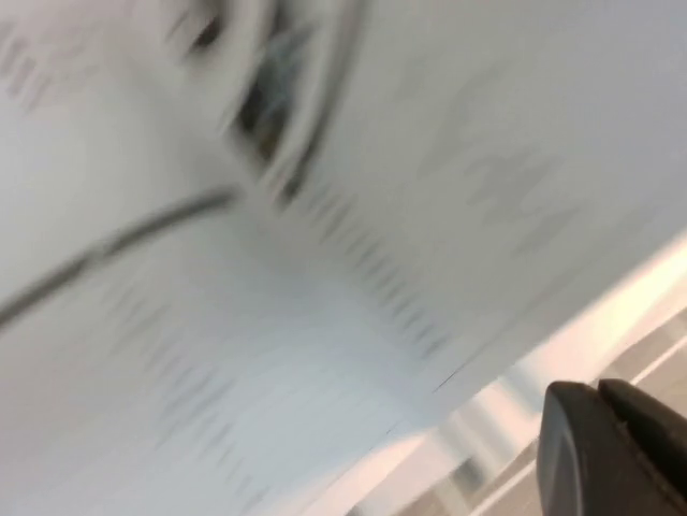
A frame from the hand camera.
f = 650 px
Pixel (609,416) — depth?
9.5 centimeters
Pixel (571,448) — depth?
9.3 centimeters
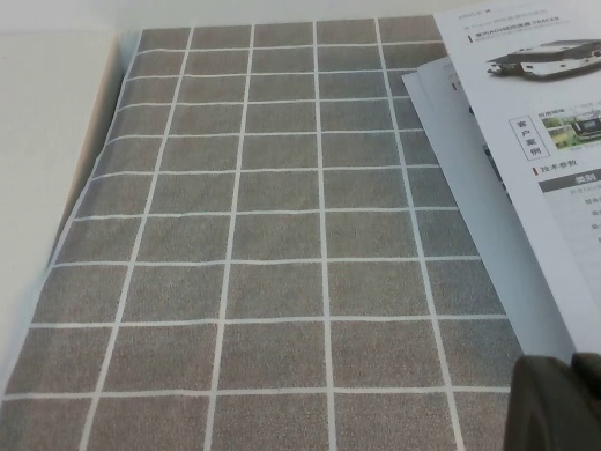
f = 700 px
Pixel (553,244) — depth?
31.4 centimeters
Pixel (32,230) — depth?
37.0 centimeters
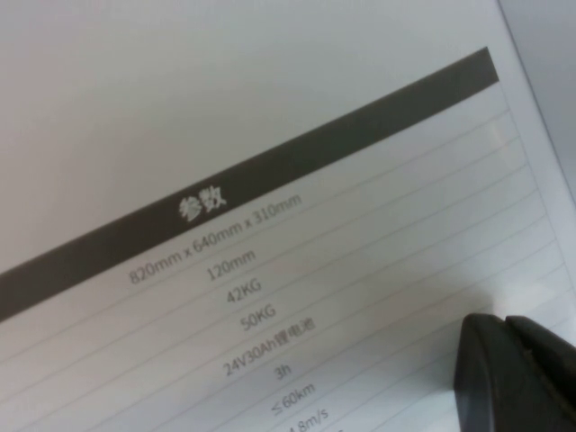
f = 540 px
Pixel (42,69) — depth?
12.2 centimeters
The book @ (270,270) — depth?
13.2 centimeters
